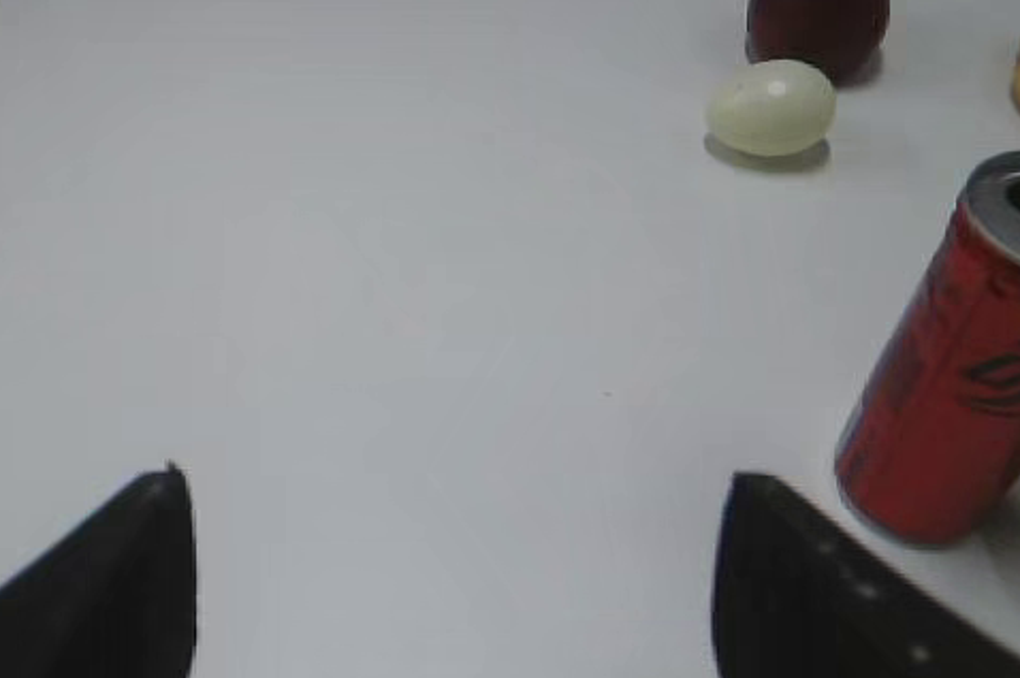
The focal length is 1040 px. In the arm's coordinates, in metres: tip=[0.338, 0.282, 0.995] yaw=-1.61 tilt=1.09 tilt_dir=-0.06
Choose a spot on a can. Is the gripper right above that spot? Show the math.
Can: at (999, 337)
Going straight down, the gripper lands: below the picture
Gap right in the picture: about 0.167 m
Gap up in the picture: about 0.138 m
Picture right, in the arm's axes = (cos(yaw), sin(yaw)) = (cos(-1.61), sin(-1.61)) = (-0.039, -0.999)
Picture up, in the arm's axes = (-sin(yaw), cos(yaw)) = (0.999, -0.039)
Move = gap right * picture right + gap up * picture up = 0.167 * (-0.039, -0.999) + 0.138 * (0.999, -0.039) = (0.131, -0.172) m
Goal = tip + move = (0.338, 0.282) + (0.131, -0.172) = (0.469, 0.110) m
Distance to move = sqrt(0.131^2 + (-0.172)^2) = 0.216 m
Lined up (within 0.02 m)? 0.216 >= 0.02, so no
